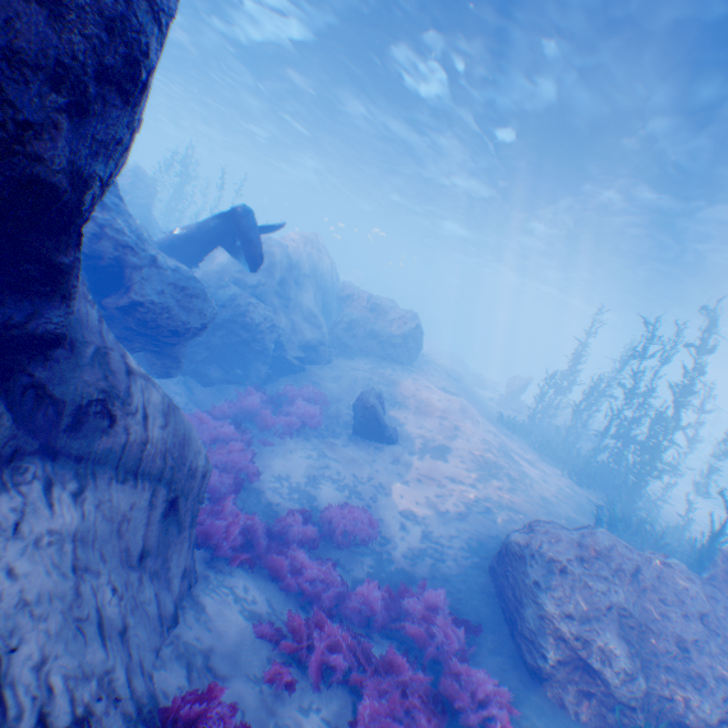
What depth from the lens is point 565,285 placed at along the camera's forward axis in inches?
1654

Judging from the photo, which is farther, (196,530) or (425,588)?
(425,588)

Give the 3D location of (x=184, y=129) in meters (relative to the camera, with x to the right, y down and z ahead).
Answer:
(-21.87, -28.59, 48.58)

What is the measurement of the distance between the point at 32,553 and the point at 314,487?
8.36 meters

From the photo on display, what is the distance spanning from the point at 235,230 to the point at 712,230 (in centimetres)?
2141

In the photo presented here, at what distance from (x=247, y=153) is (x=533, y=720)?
52648mm

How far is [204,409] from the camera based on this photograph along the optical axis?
41.1 feet

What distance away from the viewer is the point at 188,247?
13290mm

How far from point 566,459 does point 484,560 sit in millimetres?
10515

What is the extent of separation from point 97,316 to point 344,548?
757 centimetres

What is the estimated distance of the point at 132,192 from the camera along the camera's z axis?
2081 centimetres

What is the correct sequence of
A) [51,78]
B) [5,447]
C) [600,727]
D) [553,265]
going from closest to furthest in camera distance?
[51,78], [5,447], [600,727], [553,265]

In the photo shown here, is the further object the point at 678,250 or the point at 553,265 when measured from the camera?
the point at 553,265

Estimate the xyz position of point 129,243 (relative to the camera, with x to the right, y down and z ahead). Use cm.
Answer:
(-515, -266, 886)

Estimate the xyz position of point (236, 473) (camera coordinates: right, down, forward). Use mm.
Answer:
(-3167, 2696, 10266)

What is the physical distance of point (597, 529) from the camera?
8898 millimetres

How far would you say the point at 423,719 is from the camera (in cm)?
539

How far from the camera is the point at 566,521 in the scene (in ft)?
39.5

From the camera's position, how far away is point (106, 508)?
4361 millimetres

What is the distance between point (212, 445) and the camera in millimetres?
11582

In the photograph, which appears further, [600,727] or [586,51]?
[586,51]

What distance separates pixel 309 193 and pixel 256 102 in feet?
83.5

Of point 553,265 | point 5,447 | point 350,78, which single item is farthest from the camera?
point 553,265
